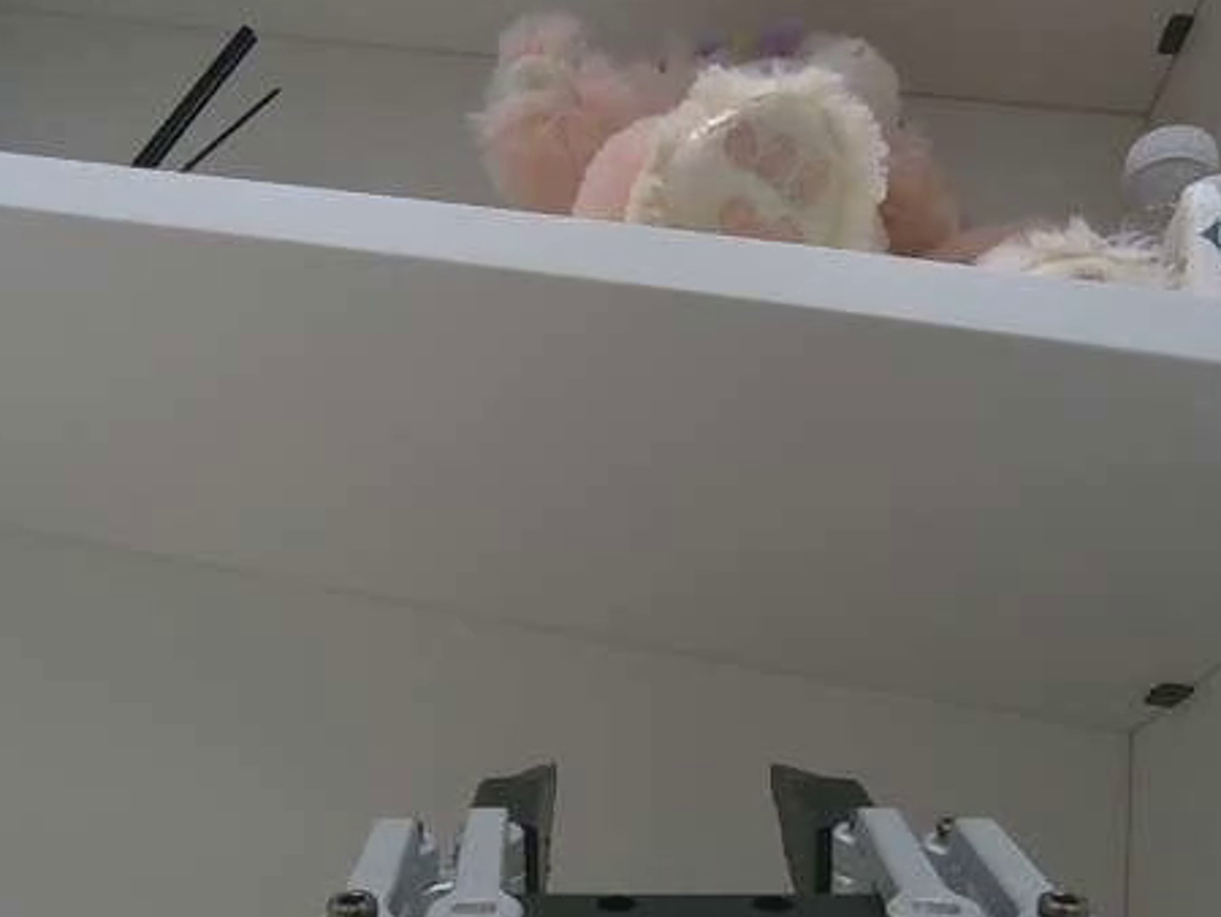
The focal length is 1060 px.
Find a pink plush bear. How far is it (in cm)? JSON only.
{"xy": [788, 145], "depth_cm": 25.1}
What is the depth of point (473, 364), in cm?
27.7
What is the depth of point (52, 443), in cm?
38.9
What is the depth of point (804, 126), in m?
0.252
